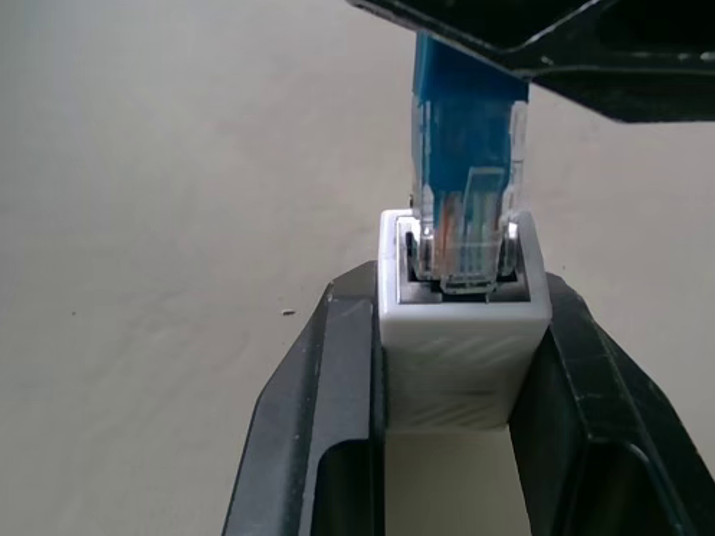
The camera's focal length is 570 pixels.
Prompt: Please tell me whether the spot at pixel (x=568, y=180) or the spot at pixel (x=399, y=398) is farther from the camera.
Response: spot at pixel (x=568, y=180)

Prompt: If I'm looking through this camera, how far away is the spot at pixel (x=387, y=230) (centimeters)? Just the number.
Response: 7.8

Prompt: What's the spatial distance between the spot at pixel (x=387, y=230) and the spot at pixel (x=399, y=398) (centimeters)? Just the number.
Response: 2.3

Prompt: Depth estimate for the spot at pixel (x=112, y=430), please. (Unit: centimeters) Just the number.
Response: 8.6

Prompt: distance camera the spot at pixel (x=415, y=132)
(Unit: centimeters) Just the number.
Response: 6.2

